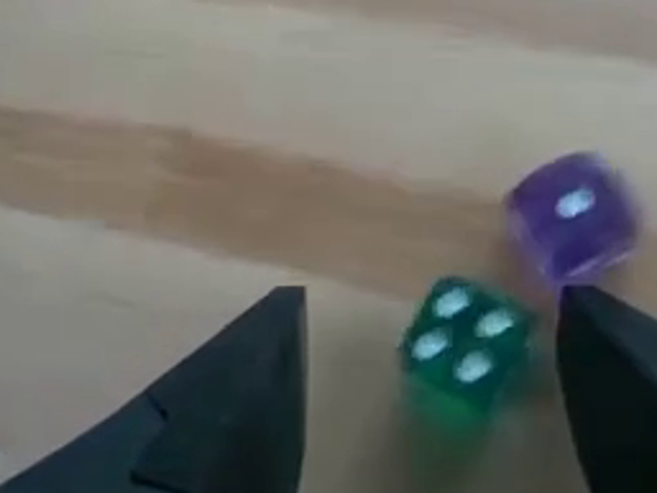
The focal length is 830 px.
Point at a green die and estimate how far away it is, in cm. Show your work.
Pixel: (466, 343)
Edge pixels: (414, 317), (519, 369)
Span in pixels = √((519 − 414)² + (369 − 317)²) = 117 px
Actual span ≈ 1.5 cm
Distance from the camera = focal length × actual span ÷ span in pixels = 830 × 1.5 ÷ 117 = 10.6 cm
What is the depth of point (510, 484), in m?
0.105
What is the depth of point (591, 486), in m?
0.094
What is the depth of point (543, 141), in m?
0.122
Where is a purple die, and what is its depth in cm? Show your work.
Pixel: (573, 215)
Edge pixels: (522, 247), (624, 189)
Span in pixels = √((624 − 522)² + (247 − 189)²) = 117 px
Actual span ≈ 1.6 cm
Distance from the camera = focal length × actual span ÷ span in pixels = 830 × 1.6 ÷ 117 = 11.4 cm
